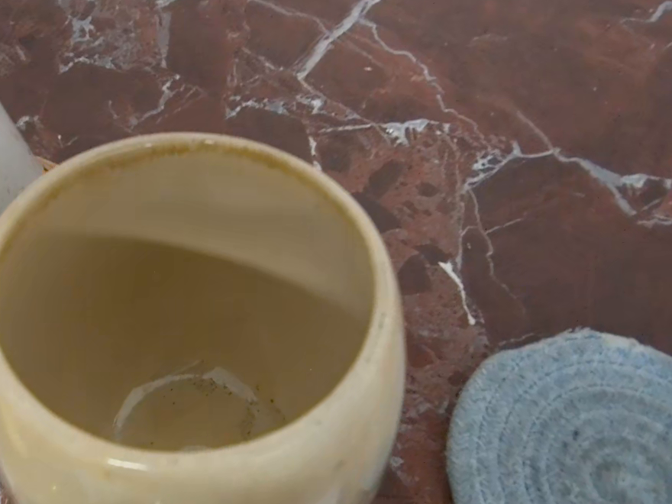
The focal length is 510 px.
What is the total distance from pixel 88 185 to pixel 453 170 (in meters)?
0.178

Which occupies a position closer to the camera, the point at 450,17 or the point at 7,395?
the point at 7,395

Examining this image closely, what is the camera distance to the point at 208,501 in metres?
0.080

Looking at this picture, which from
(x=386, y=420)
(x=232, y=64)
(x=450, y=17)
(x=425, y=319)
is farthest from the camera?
(x=450, y=17)

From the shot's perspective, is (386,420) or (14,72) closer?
(386,420)

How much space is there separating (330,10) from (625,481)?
0.224m

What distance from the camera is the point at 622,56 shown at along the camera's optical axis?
29.4cm

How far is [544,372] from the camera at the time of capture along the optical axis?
23.2 cm

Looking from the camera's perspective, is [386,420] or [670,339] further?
[670,339]

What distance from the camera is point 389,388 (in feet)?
0.334

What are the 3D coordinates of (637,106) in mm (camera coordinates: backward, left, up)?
(-286, -122, 58)

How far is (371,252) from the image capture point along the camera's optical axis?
0.114m

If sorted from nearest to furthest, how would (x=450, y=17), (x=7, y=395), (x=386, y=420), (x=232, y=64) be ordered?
(x=7, y=395) → (x=386, y=420) → (x=232, y=64) → (x=450, y=17)

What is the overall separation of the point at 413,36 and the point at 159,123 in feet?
0.420

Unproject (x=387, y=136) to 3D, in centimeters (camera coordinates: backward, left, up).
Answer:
(-26.1, -1.9, 4.9)

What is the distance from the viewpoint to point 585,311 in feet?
0.822

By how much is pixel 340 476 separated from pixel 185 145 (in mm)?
81

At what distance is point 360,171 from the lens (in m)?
0.252

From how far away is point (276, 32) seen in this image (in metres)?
0.270

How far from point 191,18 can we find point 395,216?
0.139 meters

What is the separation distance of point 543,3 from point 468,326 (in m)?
0.155

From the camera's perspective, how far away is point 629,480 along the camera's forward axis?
225 millimetres

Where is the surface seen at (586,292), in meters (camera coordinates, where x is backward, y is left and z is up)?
(-0.253, -0.095, -0.017)
